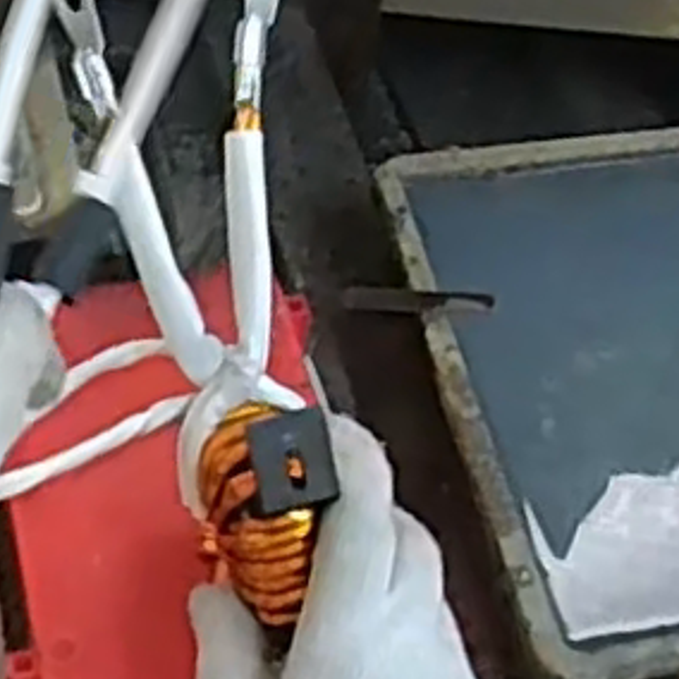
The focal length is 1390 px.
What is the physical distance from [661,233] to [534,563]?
0.218 metres

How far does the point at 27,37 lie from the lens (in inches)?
13.81

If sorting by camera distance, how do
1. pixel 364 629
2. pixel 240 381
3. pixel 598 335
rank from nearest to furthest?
1. pixel 364 629
2. pixel 240 381
3. pixel 598 335

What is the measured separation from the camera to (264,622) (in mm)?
448

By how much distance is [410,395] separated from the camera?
0.735 m

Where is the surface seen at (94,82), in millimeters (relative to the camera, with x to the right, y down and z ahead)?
(-80, -84, 446)

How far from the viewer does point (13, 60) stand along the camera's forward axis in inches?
13.73

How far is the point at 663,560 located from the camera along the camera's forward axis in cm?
63.2

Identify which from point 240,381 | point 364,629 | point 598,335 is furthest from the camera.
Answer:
point 598,335

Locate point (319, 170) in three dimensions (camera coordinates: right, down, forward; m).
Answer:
(-0.012, -0.100, 0.824)

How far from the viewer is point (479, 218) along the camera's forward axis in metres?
0.716

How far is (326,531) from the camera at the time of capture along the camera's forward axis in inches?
17.06

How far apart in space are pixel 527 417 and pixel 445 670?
24.6 centimetres

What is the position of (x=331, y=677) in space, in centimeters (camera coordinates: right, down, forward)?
(-0.3, 9.8, 41.2)

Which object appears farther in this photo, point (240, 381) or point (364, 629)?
point (240, 381)

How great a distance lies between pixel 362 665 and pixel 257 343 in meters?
0.114

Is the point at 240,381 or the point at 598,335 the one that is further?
the point at 598,335

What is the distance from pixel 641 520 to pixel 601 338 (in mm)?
99

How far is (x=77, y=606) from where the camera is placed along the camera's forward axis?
0.512 m

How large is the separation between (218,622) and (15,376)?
131 millimetres

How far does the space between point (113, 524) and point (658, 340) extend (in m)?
0.321

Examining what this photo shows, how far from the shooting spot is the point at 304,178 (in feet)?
2.688
